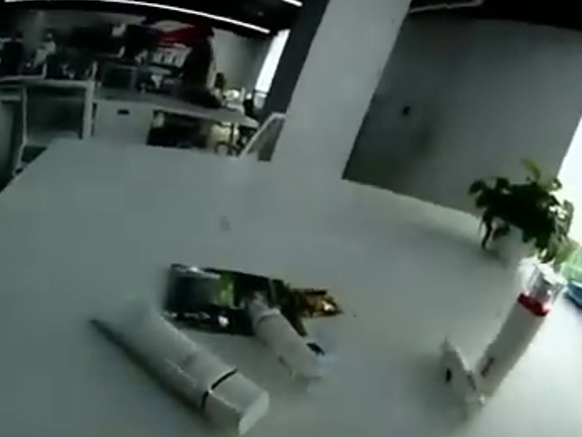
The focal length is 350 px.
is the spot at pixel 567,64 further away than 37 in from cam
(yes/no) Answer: Yes.
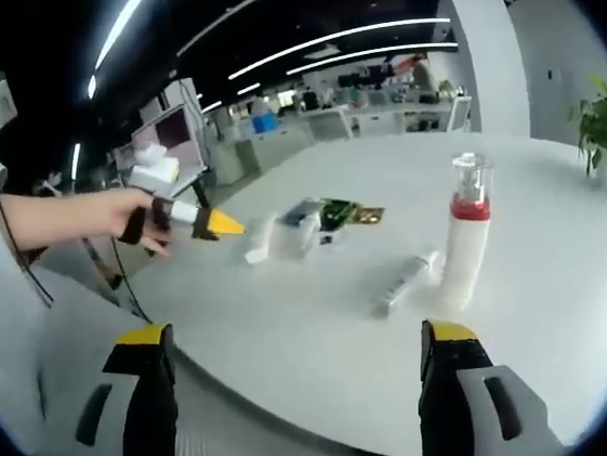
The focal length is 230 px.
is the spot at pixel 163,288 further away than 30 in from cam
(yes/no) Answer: No.
